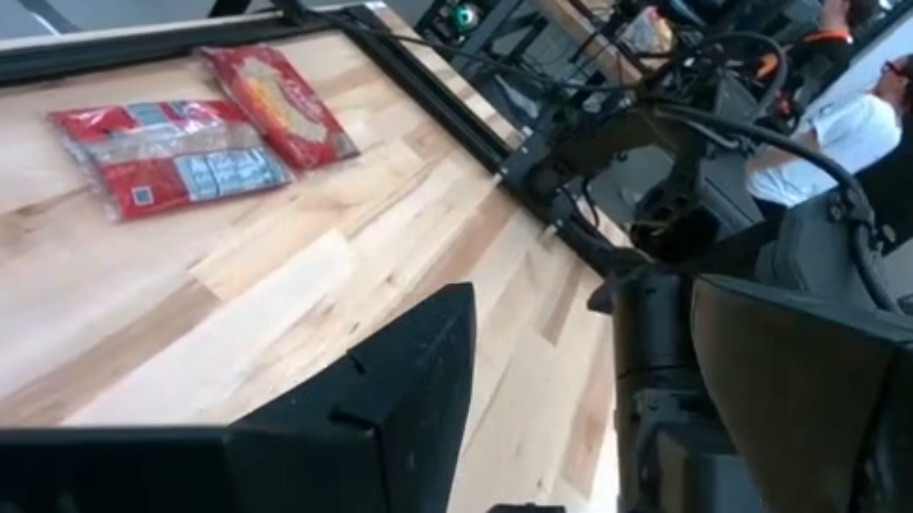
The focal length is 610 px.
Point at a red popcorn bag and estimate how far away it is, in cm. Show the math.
Pixel: (170, 155)
Endpoints: (82, 166), (268, 148)
Apparent size = √((268 - 82)² + (166 - 148)²) = 187 px
Real size ≈ 15.3 cm
Depth = focal length × real size / apparent size = 610 × 15.3 / 187 = 49.9 cm
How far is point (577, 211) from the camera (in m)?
0.93
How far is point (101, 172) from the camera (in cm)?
43.4
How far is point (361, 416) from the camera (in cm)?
6.1
